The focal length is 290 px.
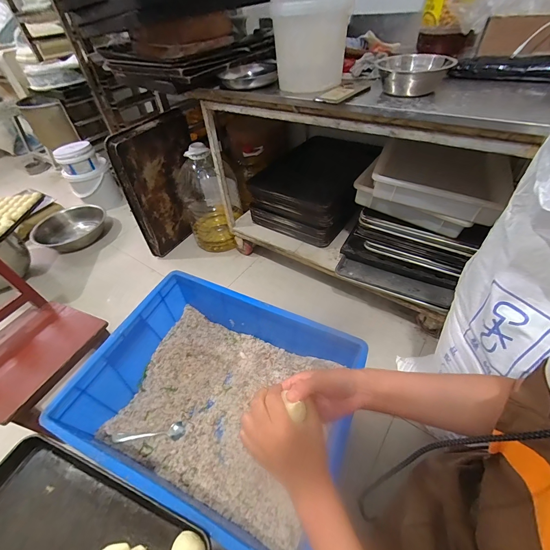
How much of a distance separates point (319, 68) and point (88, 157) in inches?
51.57

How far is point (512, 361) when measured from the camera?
49.3cm

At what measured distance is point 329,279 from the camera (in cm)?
124.9

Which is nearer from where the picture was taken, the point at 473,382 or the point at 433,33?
the point at 473,382

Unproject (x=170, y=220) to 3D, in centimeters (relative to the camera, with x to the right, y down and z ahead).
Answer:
(-48.6, -25.5, 133.4)

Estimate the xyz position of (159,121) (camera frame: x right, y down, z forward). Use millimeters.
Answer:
(-456, -608, 1133)

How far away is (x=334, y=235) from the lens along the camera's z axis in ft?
3.74

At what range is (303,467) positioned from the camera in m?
0.32

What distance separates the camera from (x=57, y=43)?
1.45 meters

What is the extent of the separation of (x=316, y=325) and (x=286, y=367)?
0.558 ft

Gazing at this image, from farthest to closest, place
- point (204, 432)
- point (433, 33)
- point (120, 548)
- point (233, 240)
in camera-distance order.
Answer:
point (233, 240) → point (433, 33) → point (204, 432) → point (120, 548)

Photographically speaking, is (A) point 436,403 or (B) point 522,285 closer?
(A) point 436,403

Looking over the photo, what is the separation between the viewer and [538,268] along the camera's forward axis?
45.2 centimetres

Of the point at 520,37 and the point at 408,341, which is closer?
the point at 520,37

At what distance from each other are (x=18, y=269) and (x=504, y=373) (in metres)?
1.84

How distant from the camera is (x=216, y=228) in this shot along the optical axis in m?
1.42

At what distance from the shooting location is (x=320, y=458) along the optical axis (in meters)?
0.33

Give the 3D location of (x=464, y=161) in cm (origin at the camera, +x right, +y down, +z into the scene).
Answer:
(44.0, -26.2, 66.4)

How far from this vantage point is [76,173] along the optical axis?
5.224ft

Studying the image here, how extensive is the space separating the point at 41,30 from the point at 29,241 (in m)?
1.05

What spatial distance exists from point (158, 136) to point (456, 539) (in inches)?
55.36

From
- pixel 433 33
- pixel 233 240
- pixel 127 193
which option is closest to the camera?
pixel 433 33

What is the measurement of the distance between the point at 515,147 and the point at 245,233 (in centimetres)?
94.9
